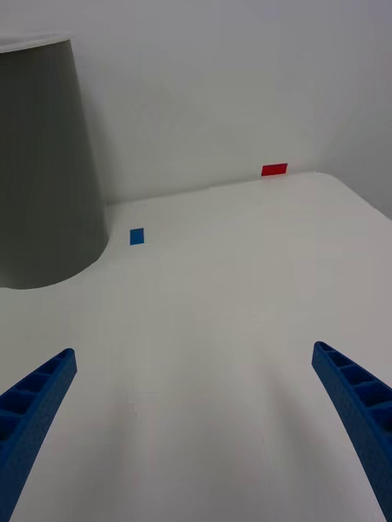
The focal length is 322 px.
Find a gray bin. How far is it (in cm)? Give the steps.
Location: (40, 162)
Opposite edges: (54, 36), (54, 283)
Apparent span = 283 − 36 = 247 px
Real span ≈ 24.5 cm
Distance = focal length × real span ÷ apparent span = 322 × 24.5 ÷ 247 = 31.9 cm
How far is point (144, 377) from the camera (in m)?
0.272
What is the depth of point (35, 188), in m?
0.305
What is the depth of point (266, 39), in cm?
42.4
